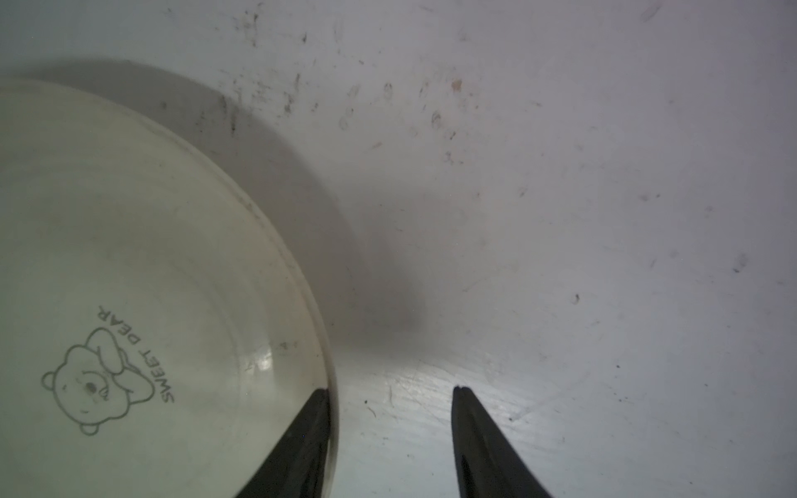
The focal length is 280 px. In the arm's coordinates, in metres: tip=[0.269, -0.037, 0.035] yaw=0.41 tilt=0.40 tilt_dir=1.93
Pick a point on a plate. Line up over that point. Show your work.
Plate: at (164, 350)
Where the gripper would land: (392, 366)
Offset right in the picture ≈ -0.091 m
Offset up in the picture ≈ 0.011 m
Picture right, in the arm's axes = (cos(yaw), sin(yaw)) = (cos(0.41), sin(0.41)) = (0.917, 0.399)
Picture up, in the arm's axes = (-sin(yaw), cos(yaw)) = (-0.399, 0.917)
Move = offset right × picture right + offset up × picture up = -0.091 × (0.917, 0.399) + 0.011 × (-0.399, 0.917) = (-0.088, -0.026) m
New position = tip + move = (0.269, -0.037) + (-0.088, -0.026) = (0.181, -0.063) m
Distance to move = √((-0.088)² + (-0.026)²) = 0.092 m
Lined up already (within 0.02 m)? 0.092 ≥ 0.02, so no
